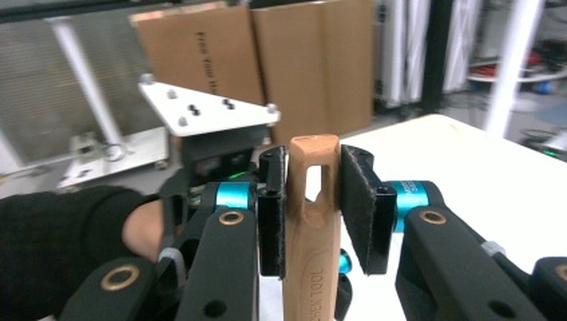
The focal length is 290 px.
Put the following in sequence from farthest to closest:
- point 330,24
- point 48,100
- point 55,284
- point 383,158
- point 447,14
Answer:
point 48,100
point 330,24
point 447,14
point 383,158
point 55,284

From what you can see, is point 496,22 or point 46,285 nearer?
point 46,285

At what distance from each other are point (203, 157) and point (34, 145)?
2.54 metres

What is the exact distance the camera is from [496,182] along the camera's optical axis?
0.45 m

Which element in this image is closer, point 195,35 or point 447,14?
point 447,14

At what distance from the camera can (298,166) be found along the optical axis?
9.8cm

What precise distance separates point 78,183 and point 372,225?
2250 mm

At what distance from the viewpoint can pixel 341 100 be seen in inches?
78.09

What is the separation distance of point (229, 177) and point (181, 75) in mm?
1557

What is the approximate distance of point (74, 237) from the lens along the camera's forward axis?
10.22 inches

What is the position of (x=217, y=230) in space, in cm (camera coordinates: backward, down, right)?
(-6.2, 1.5, -1.4)

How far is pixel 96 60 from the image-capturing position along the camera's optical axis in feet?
6.47

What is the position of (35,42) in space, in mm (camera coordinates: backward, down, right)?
(-1831, -747, -1571)

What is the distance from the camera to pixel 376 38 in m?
2.09

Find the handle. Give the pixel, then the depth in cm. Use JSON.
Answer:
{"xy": [312, 234], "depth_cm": 10.1}

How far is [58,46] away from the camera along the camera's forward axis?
187.9 centimetres

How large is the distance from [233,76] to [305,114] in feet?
1.69

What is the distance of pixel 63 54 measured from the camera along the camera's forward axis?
190.6 cm
